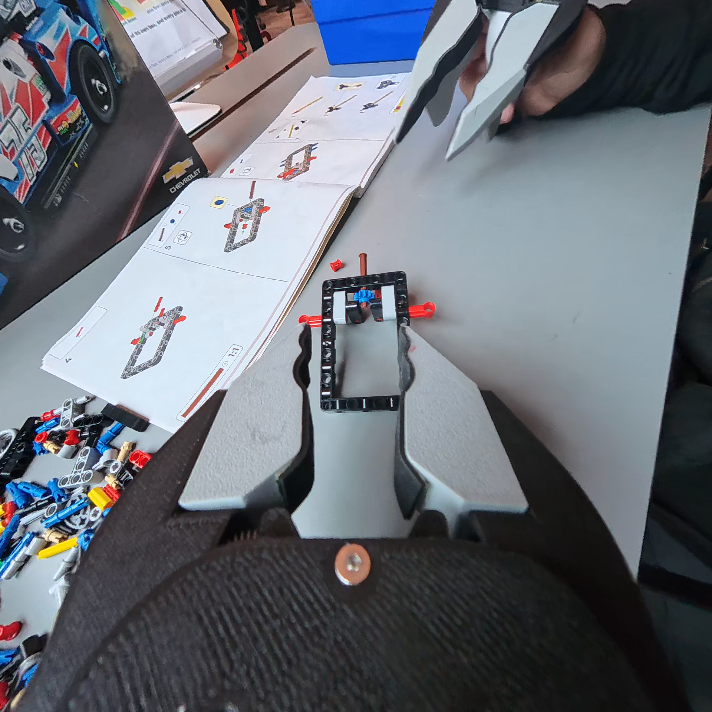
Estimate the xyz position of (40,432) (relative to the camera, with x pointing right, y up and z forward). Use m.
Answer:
(-0.223, -0.054, 0.211)

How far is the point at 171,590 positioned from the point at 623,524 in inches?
6.72

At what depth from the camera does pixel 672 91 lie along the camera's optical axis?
245mm

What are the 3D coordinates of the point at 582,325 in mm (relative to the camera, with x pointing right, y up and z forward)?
(136, 18, 179)

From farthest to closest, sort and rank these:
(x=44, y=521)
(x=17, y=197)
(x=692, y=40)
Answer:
(x=17, y=197), (x=692, y=40), (x=44, y=521)

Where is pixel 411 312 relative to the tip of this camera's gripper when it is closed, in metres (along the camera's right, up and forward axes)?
(0.035, 0.012, 0.032)

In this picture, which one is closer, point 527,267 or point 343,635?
point 343,635

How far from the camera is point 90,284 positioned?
0.301m

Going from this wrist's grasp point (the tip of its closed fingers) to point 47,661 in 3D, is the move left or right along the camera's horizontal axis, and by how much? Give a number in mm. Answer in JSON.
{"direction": "left", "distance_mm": 44}

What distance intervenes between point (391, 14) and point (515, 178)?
1.181 ft

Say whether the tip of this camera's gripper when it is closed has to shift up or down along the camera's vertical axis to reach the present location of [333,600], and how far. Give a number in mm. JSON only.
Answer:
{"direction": "down", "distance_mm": 52}

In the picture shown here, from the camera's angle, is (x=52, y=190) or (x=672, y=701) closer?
(x=672, y=701)

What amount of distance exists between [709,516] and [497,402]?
0.485 feet

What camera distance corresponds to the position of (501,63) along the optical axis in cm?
19.7

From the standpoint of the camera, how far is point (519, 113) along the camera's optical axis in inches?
11.19

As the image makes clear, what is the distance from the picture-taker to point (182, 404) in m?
0.206

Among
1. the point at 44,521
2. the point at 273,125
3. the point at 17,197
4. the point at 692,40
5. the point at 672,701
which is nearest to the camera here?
the point at 672,701

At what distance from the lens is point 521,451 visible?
74 mm

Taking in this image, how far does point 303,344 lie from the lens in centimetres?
11.8

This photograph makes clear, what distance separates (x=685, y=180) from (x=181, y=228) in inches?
16.97

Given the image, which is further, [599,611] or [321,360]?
[321,360]

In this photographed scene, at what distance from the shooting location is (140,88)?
0.972 feet

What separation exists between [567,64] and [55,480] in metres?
0.465

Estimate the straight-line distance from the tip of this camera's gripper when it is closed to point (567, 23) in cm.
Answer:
23.3

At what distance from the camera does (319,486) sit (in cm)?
16.2

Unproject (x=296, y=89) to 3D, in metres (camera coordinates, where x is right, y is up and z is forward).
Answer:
(-0.096, 0.425, 0.477)

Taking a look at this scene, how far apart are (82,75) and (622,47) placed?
454 mm
